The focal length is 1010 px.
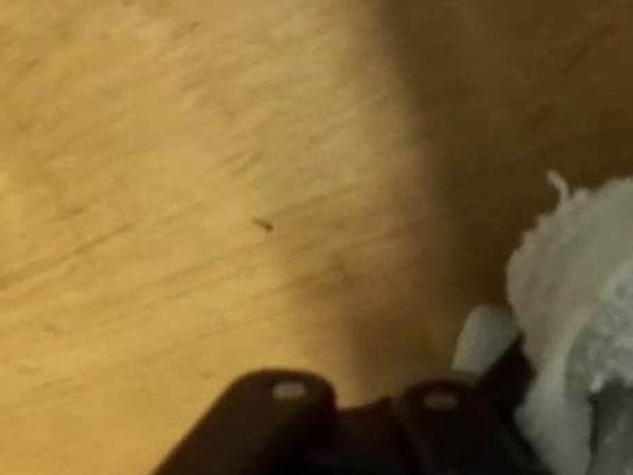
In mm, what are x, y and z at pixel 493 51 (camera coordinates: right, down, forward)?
(27, -29, 153)

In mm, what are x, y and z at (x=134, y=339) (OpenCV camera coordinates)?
(-32, 18, 185)

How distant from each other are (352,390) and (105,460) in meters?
0.052

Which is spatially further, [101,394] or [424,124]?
[101,394]

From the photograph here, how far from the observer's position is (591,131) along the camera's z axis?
153 millimetres

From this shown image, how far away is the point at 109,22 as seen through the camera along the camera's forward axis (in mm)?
167

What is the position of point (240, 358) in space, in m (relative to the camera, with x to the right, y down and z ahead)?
(-0.013, 0.021, 0.181)

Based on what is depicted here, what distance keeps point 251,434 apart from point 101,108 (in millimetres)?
76

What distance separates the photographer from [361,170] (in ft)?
0.538

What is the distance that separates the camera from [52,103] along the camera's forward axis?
174 mm

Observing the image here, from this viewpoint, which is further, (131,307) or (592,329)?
(131,307)

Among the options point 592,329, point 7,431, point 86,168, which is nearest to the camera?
point 592,329

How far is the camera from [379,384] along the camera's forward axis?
0.578 feet

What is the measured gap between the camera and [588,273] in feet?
0.437

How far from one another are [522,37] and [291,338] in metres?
0.065

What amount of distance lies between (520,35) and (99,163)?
74 millimetres

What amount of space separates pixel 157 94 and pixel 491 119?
0.055 m

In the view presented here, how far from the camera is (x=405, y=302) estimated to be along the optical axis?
0.170 metres

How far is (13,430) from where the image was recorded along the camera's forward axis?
199 millimetres

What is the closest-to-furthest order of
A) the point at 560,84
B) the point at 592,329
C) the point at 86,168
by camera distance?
the point at 592,329, the point at 560,84, the point at 86,168

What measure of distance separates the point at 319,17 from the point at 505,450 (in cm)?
7.8

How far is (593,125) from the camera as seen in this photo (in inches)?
6.01
